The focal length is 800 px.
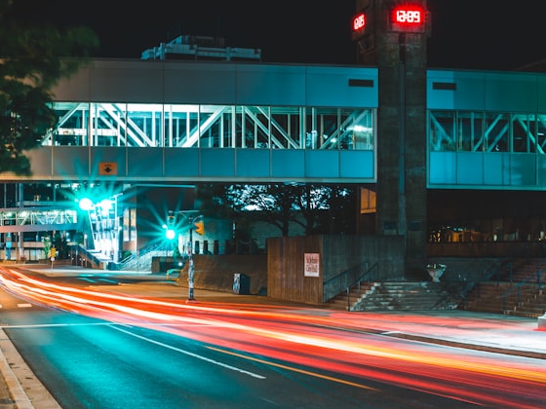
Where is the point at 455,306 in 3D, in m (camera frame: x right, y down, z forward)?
(8.57, 4.83, 38.80)

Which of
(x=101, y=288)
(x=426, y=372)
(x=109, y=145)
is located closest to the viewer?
(x=426, y=372)

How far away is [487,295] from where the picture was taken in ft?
126

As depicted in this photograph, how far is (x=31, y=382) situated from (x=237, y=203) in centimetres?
4633

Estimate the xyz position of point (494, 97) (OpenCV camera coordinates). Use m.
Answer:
(11.81, -5.71, 44.61)

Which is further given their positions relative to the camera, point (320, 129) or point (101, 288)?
point (101, 288)

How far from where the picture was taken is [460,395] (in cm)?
1440

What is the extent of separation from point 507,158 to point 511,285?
9.35m

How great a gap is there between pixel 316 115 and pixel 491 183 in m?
10.1

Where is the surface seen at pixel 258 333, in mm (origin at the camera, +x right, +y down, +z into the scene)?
(-477, 4264, 26429)

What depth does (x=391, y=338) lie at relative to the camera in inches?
1028

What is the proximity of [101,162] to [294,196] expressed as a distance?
23.2 meters

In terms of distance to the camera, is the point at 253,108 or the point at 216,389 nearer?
the point at 216,389

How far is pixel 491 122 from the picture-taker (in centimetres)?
4627

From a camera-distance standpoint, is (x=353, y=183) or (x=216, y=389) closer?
(x=216, y=389)

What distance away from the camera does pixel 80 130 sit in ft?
131

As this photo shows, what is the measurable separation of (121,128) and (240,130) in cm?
660

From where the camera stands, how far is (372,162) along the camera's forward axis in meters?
42.7

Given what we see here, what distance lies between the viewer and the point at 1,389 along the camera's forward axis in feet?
43.7

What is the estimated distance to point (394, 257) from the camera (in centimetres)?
4188

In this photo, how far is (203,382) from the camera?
51.1 feet

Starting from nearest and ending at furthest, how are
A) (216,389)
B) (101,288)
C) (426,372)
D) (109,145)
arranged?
(216,389)
(426,372)
(109,145)
(101,288)

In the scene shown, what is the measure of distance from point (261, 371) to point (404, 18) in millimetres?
29643
